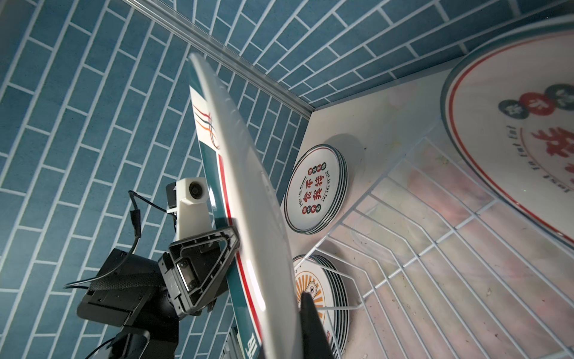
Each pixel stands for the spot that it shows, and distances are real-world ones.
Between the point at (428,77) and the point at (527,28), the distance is 30.0 centimetres.
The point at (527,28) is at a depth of 9.6 centimetres.
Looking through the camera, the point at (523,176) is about 17.3 centimetres away.
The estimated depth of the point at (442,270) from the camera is 25.2 centimetres.
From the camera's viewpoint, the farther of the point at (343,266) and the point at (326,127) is the point at (326,127).
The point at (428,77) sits 34.7 centimetres from the camera.
